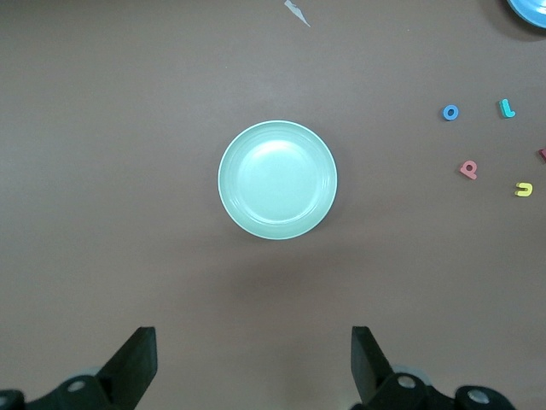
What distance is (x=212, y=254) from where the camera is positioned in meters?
0.595

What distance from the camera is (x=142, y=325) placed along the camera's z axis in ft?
2.025

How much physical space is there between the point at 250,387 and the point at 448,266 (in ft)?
1.437

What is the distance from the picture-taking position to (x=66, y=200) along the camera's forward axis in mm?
579

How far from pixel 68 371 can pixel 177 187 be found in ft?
1.392

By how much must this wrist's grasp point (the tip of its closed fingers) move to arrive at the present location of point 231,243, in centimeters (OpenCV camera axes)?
(-6.8, -0.1, 42.7)

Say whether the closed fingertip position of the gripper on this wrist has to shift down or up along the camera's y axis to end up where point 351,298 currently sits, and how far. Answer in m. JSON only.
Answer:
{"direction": "down", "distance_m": 0.103}

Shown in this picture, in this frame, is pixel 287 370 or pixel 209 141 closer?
pixel 209 141

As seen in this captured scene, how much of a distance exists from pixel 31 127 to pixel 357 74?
1.828 ft

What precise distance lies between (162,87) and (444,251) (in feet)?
1.864

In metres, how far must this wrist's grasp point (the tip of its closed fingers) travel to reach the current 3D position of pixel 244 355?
0.514

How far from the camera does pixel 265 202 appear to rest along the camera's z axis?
0.575 meters

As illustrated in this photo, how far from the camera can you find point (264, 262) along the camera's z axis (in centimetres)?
59.7

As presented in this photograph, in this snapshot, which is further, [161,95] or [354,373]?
[161,95]

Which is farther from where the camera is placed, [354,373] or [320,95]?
[320,95]

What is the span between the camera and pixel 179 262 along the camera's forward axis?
0.597 metres

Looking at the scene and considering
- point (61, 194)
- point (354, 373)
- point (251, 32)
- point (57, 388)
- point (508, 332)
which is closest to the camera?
point (57, 388)

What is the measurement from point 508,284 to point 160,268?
637mm

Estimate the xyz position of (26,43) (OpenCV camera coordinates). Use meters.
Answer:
(-0.407, -0.268, 0.535)

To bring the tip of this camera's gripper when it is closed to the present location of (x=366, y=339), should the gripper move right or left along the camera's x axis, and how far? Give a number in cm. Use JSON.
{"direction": "right", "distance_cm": 4.7}

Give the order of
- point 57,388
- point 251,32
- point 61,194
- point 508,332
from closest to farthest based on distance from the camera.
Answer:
point 57,388
point 251,32
point 61,194
point 508,332

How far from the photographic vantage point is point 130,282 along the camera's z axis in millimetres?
603

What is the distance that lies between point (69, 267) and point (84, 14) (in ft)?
1.419

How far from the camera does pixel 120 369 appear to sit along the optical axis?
4.54 inches

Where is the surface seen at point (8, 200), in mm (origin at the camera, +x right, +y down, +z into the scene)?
(-473, -15, 579)

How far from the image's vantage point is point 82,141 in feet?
1.842

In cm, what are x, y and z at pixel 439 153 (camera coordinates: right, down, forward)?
(28.2, -9.5, 56.5)
